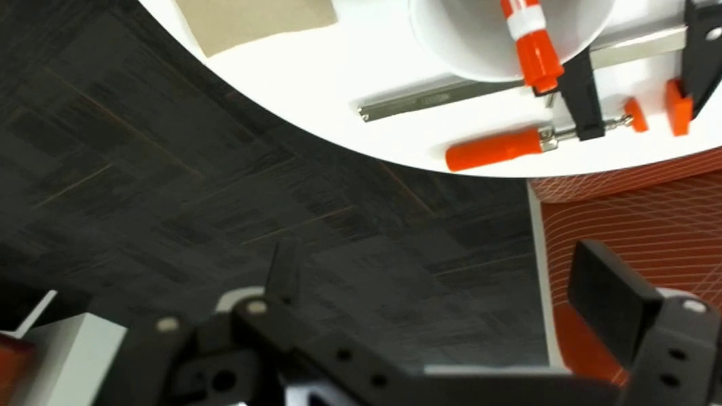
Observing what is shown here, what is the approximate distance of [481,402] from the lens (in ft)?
0.289

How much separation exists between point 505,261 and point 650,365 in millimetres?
2100

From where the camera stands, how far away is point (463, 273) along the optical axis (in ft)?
7.300

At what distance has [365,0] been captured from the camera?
0.343 meters

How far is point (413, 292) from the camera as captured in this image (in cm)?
244.4

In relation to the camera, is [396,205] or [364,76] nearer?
[364,76]

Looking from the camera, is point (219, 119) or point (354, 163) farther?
point (354, 163)

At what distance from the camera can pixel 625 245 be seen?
89.6 cm

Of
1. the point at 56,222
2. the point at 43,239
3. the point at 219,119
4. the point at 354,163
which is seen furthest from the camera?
the point at 43,239

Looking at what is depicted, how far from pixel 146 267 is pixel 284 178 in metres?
1.244

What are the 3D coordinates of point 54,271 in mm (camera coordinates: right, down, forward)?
(-1735, 390, 2756)

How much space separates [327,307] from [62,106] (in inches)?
65.62

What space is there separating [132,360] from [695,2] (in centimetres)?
37.9

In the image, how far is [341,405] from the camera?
8.2 cm

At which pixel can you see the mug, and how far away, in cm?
[456,27], 28.2 cm

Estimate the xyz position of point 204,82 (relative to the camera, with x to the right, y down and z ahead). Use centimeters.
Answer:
(-44.6, -34.3, 139.8)

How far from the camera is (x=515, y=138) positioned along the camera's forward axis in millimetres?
422

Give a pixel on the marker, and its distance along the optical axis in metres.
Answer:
[519, 4], 0.250 metres

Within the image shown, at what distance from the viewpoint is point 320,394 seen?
87 mm
